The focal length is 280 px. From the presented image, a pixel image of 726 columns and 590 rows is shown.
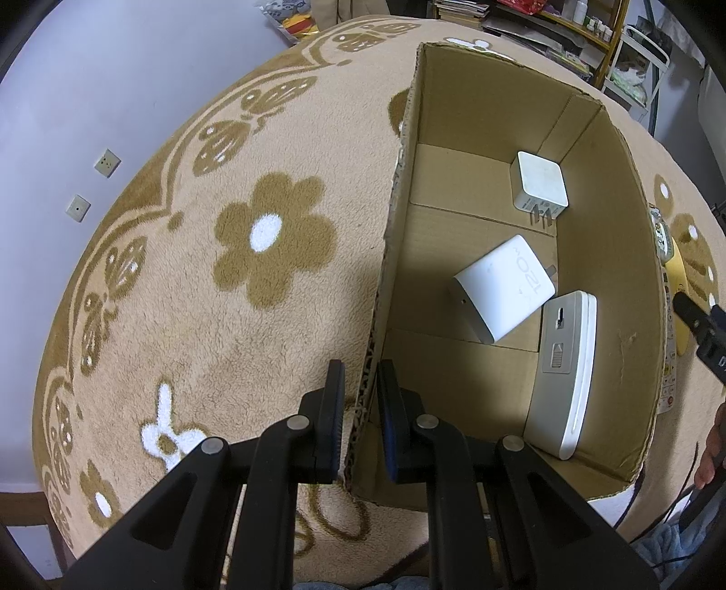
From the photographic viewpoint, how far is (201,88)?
0.972 ft

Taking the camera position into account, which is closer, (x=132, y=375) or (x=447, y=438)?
(x=447, y=438)

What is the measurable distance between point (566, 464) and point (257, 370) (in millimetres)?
218

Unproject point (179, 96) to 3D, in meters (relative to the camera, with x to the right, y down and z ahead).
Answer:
(-0.274, -0.305, 0.279)

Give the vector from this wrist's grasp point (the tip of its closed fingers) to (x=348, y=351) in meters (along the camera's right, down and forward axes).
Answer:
(-0.007, 0.001, 0.054)

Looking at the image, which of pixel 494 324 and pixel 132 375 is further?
pixel 132 375

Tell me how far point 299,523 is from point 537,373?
0.208 m

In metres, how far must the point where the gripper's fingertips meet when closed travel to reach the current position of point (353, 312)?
0.065

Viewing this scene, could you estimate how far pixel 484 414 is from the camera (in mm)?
165

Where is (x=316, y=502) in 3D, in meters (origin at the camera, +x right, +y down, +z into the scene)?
(-0.031, 0.149, 0.161)

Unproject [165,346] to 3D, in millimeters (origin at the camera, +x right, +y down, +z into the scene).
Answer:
(-169, 44, 201)

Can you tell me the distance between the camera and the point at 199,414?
0.184m

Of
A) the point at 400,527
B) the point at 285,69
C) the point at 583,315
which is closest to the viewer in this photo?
the point at 583,315

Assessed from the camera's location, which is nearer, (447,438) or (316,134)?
(447,438)

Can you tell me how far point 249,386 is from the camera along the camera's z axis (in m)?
0.186

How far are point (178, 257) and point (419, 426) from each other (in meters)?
0.250

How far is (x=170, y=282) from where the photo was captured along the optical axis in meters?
0.217

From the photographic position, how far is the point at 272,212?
0.220m

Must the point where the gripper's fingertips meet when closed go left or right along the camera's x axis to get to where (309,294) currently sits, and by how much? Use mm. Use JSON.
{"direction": "left", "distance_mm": 35}

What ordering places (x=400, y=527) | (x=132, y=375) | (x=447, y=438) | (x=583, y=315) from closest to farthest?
(x=447, y=438), (x=583, y=315), (x=400, y=527), (x=132, y=375)

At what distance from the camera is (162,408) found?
0.613ft

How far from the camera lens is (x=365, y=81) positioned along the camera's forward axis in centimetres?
25.6

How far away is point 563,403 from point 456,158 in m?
0.206

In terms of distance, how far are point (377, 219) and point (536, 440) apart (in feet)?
0.643

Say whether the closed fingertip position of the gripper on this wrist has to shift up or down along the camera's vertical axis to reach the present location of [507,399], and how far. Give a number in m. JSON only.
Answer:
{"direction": "down", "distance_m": 0.036}

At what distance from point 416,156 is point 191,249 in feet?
0.711

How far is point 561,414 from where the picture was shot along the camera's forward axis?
0.125 m
